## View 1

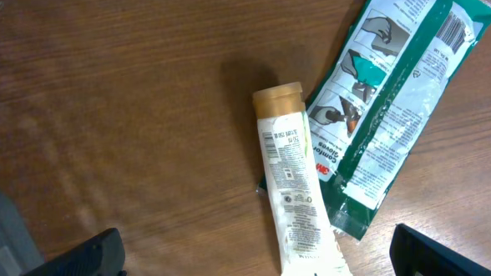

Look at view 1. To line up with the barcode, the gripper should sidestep right.
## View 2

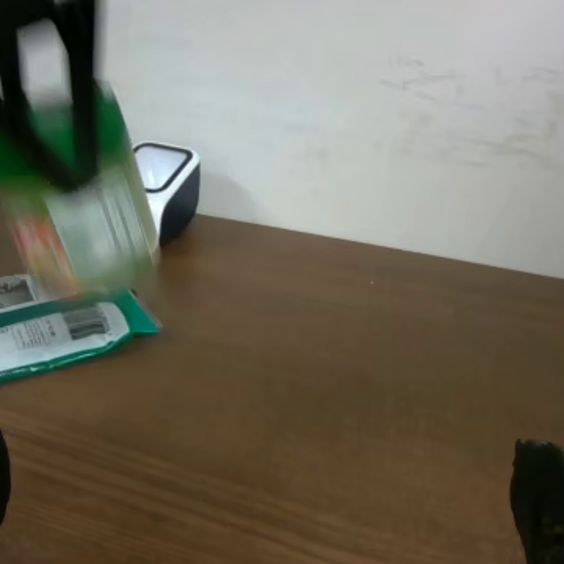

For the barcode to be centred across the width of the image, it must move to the right.
